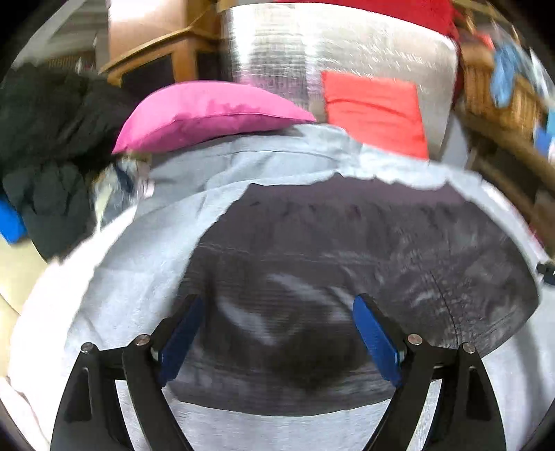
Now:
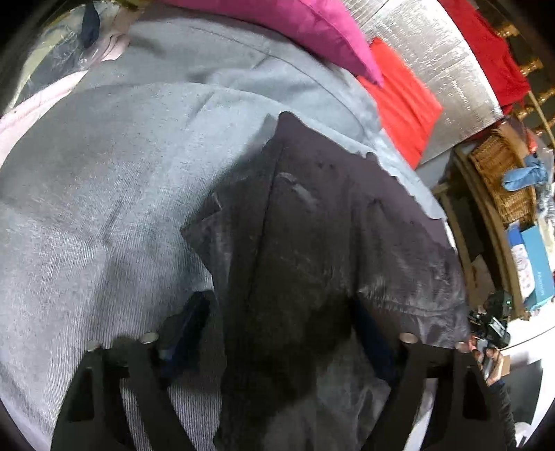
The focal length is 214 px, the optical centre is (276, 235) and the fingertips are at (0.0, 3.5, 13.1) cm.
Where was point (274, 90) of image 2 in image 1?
[247, 172]
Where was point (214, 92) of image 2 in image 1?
[206, 194]
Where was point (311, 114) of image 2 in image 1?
[279, 174]
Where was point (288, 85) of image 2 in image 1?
[254, 165]
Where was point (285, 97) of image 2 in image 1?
[256, 173]
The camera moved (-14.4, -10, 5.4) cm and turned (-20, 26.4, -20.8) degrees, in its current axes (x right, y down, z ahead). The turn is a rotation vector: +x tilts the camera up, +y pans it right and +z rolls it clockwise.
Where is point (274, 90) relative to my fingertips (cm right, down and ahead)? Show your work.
Same point in image 1: (247, 172)
Lens distortion: large, but it mostly cancels out here
With the camera's turn undone = (247, 172) rotated by (20, -26.4, 20.8) degrees = (167, 23)
Disparity in x = 167 − 274 = -107 px
Pixels from centre = 167 − 276 = -109 px
Depth = (focal length × move right − pixels from centre × move ahead) ÷ disparity = (214 × (-14.4) − (-109) × 5.4) ÷ (-107) = (-3081.6 − (-588.6)) ÷ (-107) = -2493 ÷ (-107) = 23.3 cm
Right of the camera ≈ -0.2 cm
Down from the camera ≈ -19.0 cm
From the fingertips = (right, down, depth) − fingertips = (-0.2, -19.0, 23.3) − (0.0, 3.5, 13.1) = (-0.2, -22.5, 10.2) cm
Between the fingers? no
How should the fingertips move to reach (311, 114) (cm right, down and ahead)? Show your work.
Same point in image 1: (279, 174)
Lens distortion: large, but it mostly cancels out here
With the camera's turn undone = (279, 174) rotated by (20, -26.4, 20.8) degrees = (211, 56)
Disparity in x = 211 − 311 = -100 px
Pixels from centre = 211 − 276 = -65 px
Depth = (focal length × move right − pixels from centre × move ahead) ÷ disparity = (214 × (-14.4) − (-65) × 5.4) ÷ (-100) = (-3081.6 − (-351)) ÷ (-100) = -2730.6 ÷ (-100) = 27.3 cm
Right of the camera ≈ 5.1 cm
Down from the camera ≈ -17.7 cm
From the fingertips = (right, down, depth) − fingertips = (5.1, -17.7, 27.3) − (0.0, 3.5, 13.1) = (5.1, -21.2, 14.2) cm
Between the fingers? no
